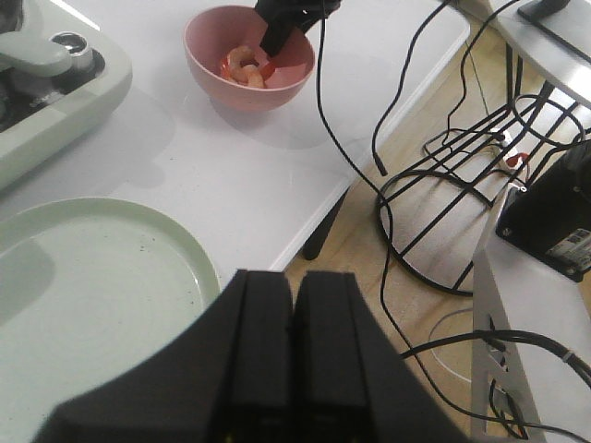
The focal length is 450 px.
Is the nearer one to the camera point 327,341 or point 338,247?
point 327,341

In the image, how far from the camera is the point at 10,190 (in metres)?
0.368

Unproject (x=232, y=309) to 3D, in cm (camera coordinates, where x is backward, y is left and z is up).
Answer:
(-9.2, 1.3, -2.2)

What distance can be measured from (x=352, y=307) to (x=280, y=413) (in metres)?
0.031

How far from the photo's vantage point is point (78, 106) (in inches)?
14.17

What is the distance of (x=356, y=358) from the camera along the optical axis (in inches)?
3.12

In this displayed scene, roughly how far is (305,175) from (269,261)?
109mm

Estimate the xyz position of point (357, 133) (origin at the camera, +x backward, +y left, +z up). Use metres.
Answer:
(-0.514, -0.070, 0.077)

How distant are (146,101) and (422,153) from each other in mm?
1413

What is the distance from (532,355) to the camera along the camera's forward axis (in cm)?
40.0

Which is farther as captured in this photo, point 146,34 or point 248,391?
point 146,34

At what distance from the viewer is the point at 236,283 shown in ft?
0.340

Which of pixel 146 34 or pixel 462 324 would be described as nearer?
pixel 146 34

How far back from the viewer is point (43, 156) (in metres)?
0.358

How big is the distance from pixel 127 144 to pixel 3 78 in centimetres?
10.9

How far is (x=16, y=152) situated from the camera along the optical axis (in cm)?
32.6

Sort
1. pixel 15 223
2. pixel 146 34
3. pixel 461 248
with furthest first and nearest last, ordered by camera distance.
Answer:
pixel 461 248, pixel 146 34, pixel 15 223

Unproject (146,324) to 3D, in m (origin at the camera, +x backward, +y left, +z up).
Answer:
(-0.326, 0.107, -0.088)

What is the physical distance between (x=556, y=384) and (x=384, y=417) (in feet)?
1.319

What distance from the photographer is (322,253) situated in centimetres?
135.5

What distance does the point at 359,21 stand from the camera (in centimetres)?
65.5

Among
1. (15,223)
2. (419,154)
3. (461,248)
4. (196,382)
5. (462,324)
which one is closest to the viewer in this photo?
(196,382)

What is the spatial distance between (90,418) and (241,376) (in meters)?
0.024
